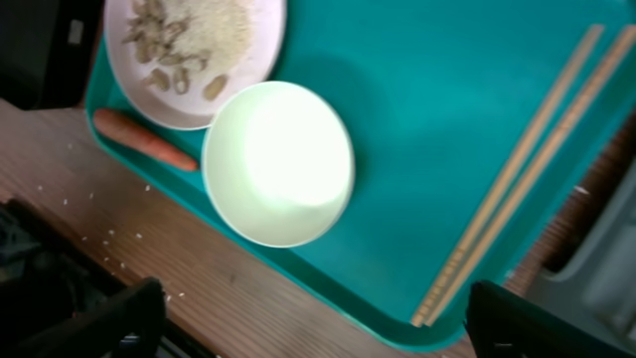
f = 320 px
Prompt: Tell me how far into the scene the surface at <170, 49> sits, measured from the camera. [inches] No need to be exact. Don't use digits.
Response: eleven inches

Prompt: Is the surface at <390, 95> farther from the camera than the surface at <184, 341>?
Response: no

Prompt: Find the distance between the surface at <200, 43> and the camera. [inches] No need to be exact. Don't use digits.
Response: eleven inches

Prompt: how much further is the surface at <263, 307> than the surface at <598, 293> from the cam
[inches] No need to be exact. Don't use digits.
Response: five inches

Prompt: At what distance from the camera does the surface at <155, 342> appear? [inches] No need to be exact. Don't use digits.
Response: four inches

